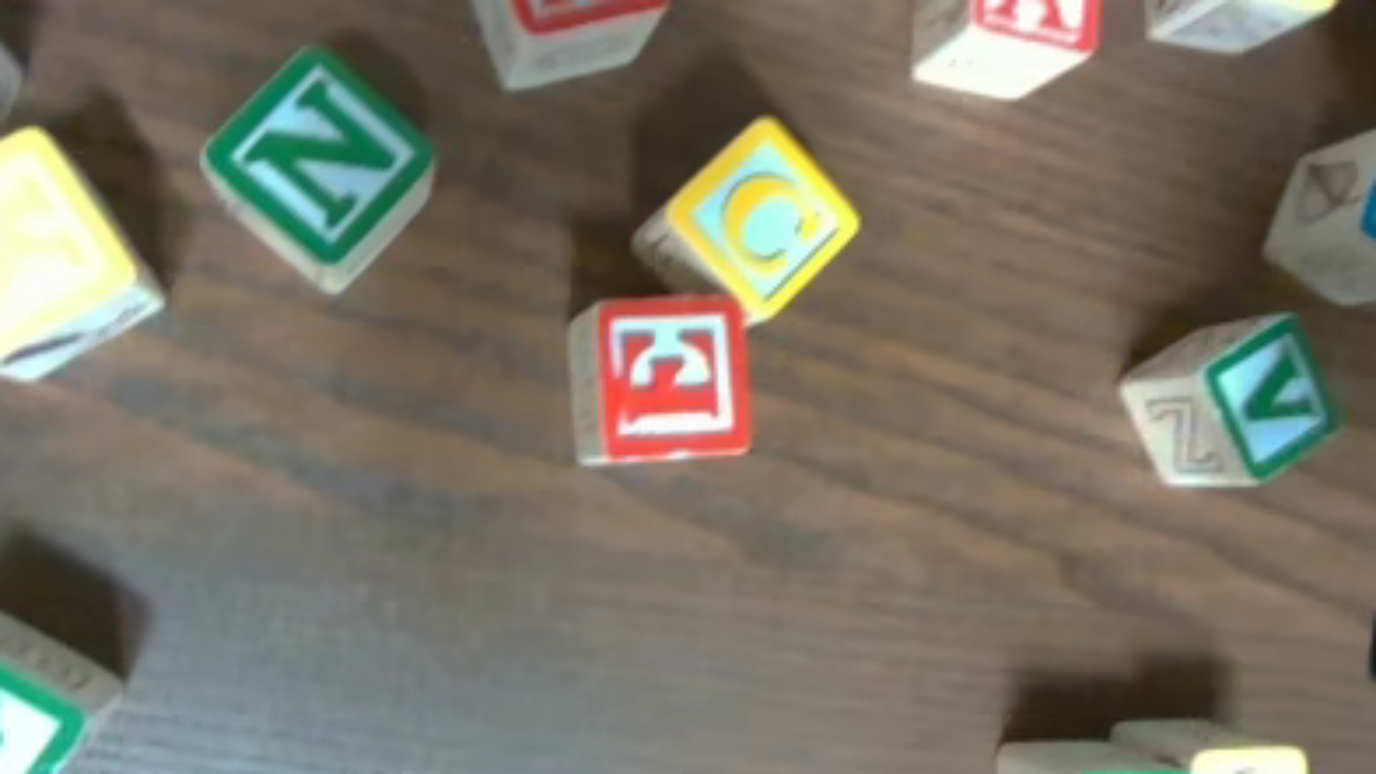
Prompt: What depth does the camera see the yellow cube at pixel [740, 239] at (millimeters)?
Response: Depth: 220 millimeters.

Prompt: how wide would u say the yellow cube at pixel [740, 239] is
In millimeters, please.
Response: It measures about 34 millimeters.

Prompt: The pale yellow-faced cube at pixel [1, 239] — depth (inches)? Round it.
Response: It's roughly 7 inches from the lens.

